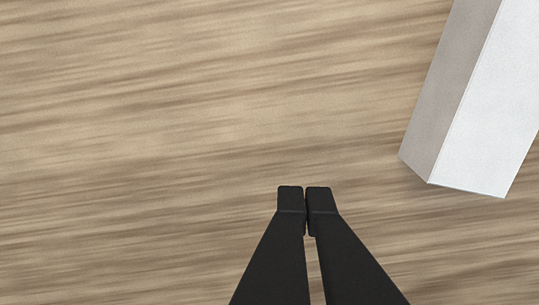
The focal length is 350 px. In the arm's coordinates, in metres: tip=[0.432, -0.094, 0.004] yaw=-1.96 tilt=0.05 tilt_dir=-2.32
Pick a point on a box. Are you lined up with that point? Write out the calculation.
Box: pixel (478, 98)
Where the gripper would land: (290, 142)
Offset right in the picture ~ 0.074 m
Offset up in the picture ~ 0.033 m
Picture right, in the arm's axes = (cos(yaw), sin(yaw)) = (cos(-1.96), sin(-1.96)) = (-0.379, -0.925)
Picture up, in the arm's axes = (-sin(yaw), cos(yaw)) = (0.925, -0.379)
Move = offset right * picture right + offset up * picture up = 0.074 * (-0.379, -0.925) + 0.033 * (0.925, -0.379) = (0.002, -0.081) m
Target = tip + move = (0.432, -0.094) + (0.002, -0.081) = (0.434, -0.175) m
Distance to move = sqrt(0.002**2 + (-0.081)**2) = 0.081 m
Lined up (within 0.02 m)? 0.081 >= 0.02, so no
